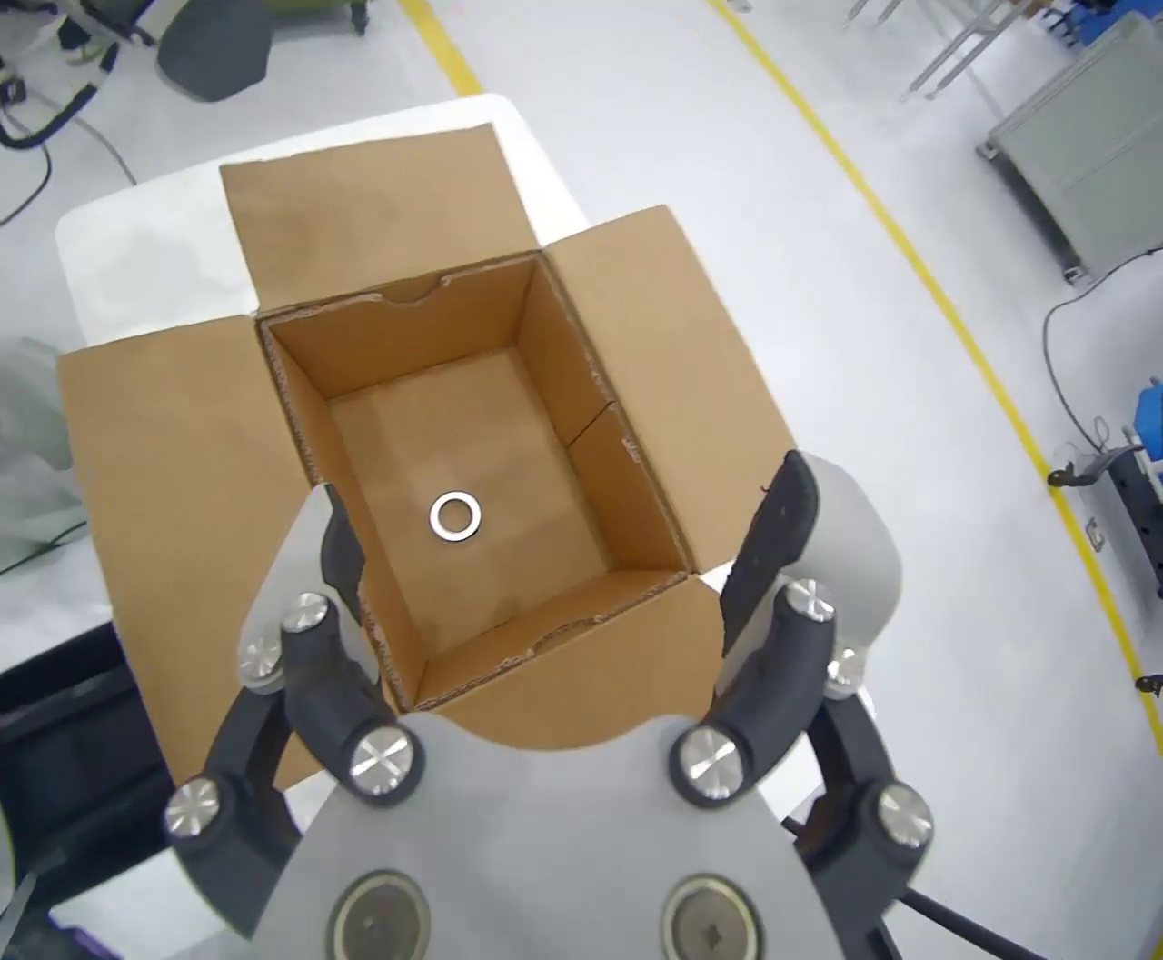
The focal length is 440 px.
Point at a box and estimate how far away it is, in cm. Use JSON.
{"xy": [583, 385], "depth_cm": 39.7}
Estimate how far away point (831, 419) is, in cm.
138.9
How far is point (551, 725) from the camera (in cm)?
27.5
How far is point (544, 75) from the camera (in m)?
1.442
